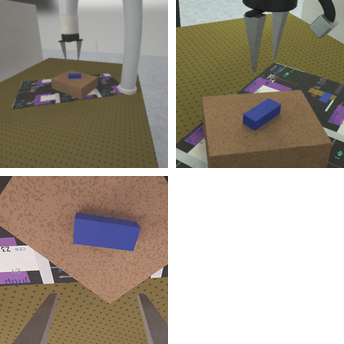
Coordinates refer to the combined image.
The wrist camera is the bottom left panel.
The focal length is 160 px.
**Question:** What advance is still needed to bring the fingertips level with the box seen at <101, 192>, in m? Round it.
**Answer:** 0.09 m

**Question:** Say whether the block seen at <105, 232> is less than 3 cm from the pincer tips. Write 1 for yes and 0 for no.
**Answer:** 0

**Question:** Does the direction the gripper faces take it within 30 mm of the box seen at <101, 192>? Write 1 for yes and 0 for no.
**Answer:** 0

